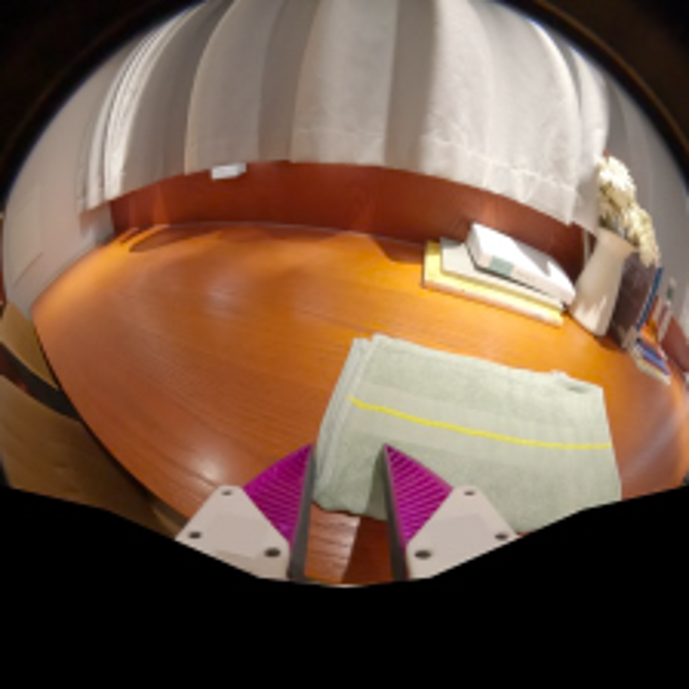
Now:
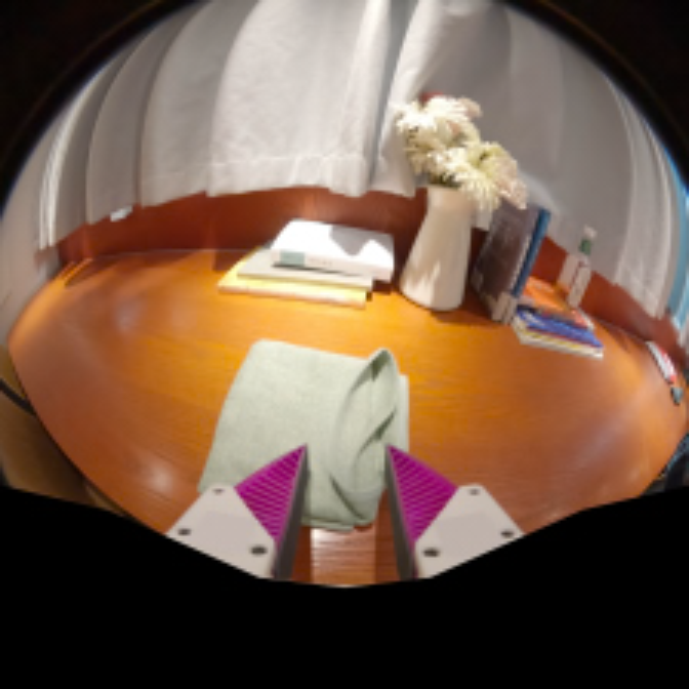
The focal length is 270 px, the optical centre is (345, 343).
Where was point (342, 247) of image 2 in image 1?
[536, 265]
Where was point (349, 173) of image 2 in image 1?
[565, 202]
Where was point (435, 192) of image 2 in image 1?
[608, 236]
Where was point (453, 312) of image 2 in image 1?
[604, 338]
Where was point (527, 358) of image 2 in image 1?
[643, 382]
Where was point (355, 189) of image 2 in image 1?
[568, 218]
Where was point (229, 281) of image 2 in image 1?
[433, 276]
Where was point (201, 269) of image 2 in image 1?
[372, 254]
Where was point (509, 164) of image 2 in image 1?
[653, 231]
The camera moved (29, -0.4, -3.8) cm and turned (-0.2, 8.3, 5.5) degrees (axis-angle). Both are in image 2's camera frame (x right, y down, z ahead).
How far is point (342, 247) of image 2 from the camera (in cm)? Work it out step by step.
In image 1: (536, 265)
Lens distortion: too large to triangulate
Estimated depth ≈ 48.1 cm
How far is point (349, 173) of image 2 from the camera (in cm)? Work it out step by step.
In image 1: (565, 202)
Lens distortion: too large to triangulate
Estimated depth ≈ 35.7 cm
